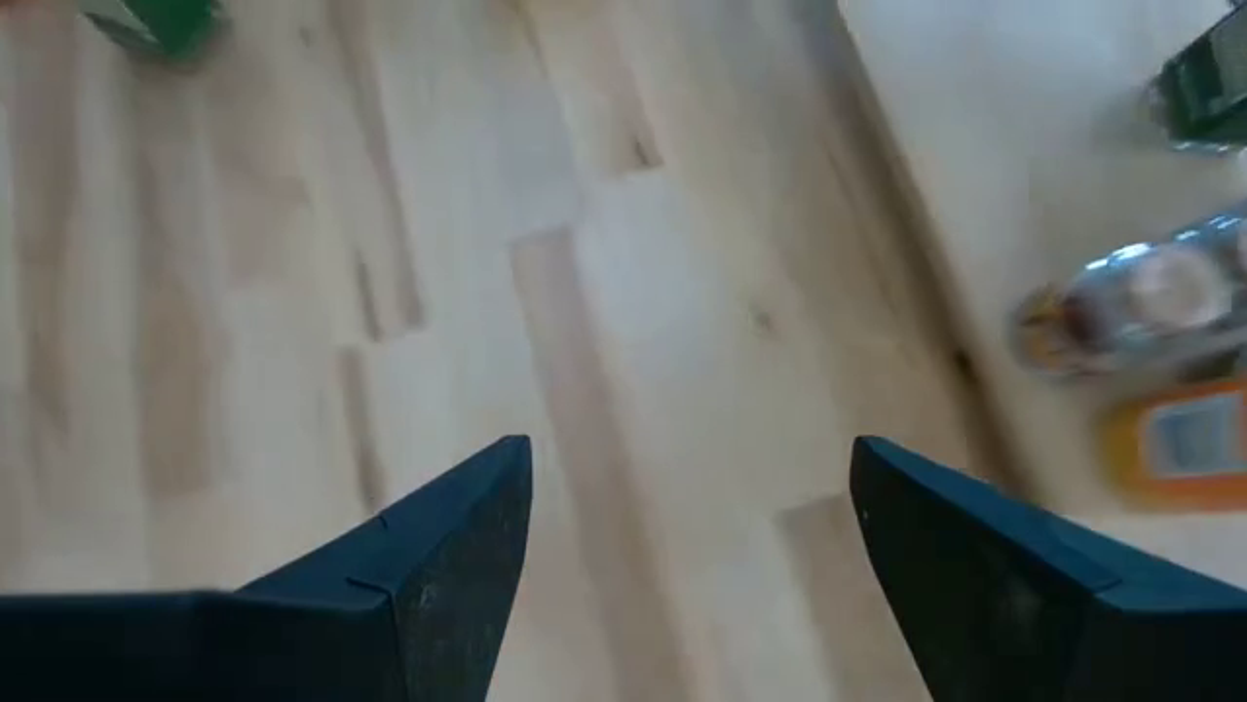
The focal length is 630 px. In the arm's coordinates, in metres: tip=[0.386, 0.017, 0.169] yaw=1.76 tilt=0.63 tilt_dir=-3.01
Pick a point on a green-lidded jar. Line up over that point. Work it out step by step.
Green-lidded jar: at (162, 28)
Going straight down, the gripper lands at: (641, 500)
Error right in the picture ~ -0.231 m
Error up in the picture ~ 0.215 m
Picture right, in the arm's axes = (cos(yaw), sin(yaw)) = (cos(1.76), sin(1.76)) = (-0.188, 0.982)
Picture up, in the arm's axes = (-sin(yaw), cos(yaw)) = (-0.982, -0.188)
Move = error right * picture right + error up * picture up = -0.231 * (-0.188, 0.982) + 0.215 * (-0.982, -0.188) = (-0.168, -0.267) m
Target = tip + move = (0.386, 0.017) + (-0.168, -0.267) = (0.218, -0.250) m
Distance to move = sqrt((-0.168)**2 + (-0.267)**2) = 0.315 m
Lined up to begin with (within 0.02 m)? 0.315 >= 0.02, so no
